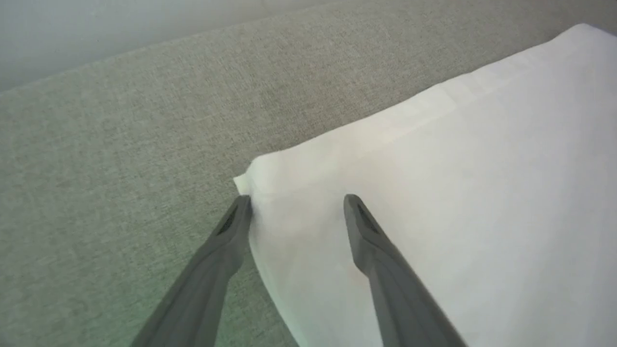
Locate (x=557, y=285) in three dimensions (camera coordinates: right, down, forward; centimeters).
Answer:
(14.7, 7.0, 13.0)

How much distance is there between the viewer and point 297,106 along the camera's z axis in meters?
0.143

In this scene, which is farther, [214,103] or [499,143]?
[499,143]

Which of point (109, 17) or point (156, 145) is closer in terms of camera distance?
point (156, 145)

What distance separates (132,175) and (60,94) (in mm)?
64

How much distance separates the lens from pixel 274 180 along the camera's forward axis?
0.119m

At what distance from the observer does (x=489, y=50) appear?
7.59 inches

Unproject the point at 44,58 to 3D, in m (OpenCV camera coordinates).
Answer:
(-0.218, -0.090, 0.184)

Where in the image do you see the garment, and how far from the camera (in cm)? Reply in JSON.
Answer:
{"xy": [433, 193], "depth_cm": 13.5}

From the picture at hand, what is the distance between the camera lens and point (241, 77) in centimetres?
14.3

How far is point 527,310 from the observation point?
12.0 cm

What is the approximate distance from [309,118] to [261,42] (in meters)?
0.062

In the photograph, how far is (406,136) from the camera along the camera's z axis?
5.69 inches

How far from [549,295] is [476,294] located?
0.053 metres

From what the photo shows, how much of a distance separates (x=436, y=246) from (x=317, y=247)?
65mm

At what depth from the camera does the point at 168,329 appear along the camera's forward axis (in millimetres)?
51

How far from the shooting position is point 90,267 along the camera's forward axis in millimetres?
97

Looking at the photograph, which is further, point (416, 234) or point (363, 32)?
point (363, 32)
